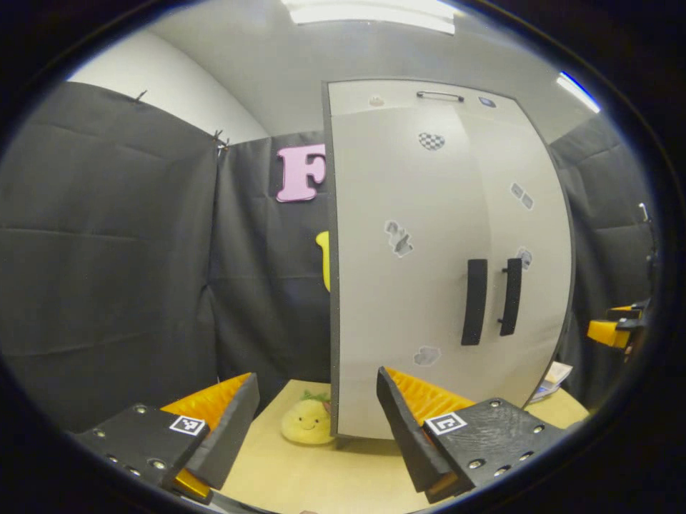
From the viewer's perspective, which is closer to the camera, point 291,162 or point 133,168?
point 133,168

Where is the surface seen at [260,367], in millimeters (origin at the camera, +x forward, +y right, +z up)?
(938, -384, -616)

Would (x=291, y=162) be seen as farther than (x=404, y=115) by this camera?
Yes

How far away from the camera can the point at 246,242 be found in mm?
978

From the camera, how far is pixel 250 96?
5.719 feet

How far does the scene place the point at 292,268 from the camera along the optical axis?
96.5cm

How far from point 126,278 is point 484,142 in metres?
1.124

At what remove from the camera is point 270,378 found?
939mm

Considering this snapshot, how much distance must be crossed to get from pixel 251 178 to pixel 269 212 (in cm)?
24.0

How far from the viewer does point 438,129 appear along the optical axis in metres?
0.385

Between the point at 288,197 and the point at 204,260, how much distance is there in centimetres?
52.7

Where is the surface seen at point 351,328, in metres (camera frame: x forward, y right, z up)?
(0.378, 0.017, -0.139)

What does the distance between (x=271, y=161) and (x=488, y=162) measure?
97.7 centimetres

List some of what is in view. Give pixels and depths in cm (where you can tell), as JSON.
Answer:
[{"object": "yellow plush toy", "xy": [305, 422], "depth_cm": 48.1}, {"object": "wooden table", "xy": [311, 478]}]

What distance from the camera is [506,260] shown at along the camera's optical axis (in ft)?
1.154

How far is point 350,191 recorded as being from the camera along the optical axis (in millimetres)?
391

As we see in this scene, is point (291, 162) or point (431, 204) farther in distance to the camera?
point (291, 162)

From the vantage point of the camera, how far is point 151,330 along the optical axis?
1.914 feet
